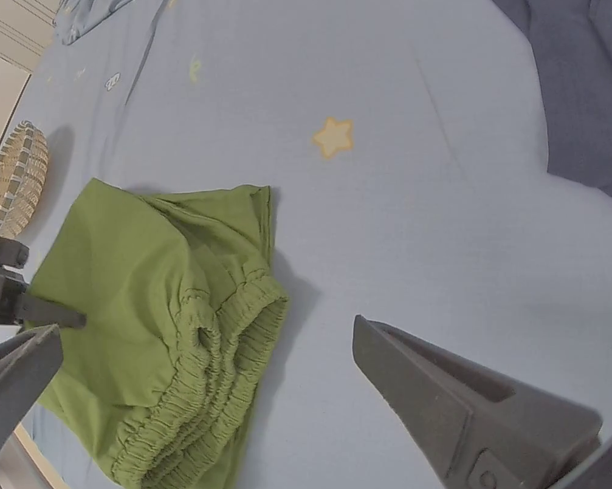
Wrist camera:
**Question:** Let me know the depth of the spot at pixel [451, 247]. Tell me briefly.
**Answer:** Depth: 204mm.

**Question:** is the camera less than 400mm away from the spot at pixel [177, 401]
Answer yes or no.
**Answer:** yes

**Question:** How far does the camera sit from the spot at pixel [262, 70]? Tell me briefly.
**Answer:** Estimated at 295mm.

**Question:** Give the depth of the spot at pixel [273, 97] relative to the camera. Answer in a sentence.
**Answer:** The camera is 282mm from the spot at pixel [273, 97].

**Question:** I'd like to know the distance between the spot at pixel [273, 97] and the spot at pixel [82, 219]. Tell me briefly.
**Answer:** approx 239mm

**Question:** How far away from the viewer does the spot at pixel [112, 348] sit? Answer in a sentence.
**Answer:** The spot at pixel [112, 348] sits about 247mm away.

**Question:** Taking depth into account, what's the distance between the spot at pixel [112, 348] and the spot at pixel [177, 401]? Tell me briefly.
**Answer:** About 91mm apart.

